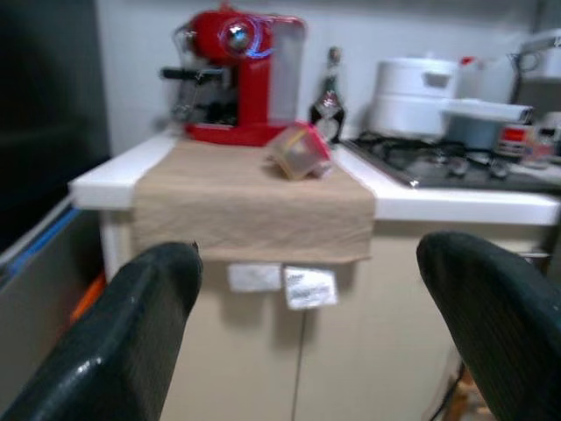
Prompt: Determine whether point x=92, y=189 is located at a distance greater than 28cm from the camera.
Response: Yes.

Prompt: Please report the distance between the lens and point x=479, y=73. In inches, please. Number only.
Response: 34.5

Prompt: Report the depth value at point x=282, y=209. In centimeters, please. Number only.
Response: 48.8

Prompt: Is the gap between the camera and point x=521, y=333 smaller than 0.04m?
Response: No.

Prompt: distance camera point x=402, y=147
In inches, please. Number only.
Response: 30.0

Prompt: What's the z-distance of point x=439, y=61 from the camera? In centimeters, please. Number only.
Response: 76.8

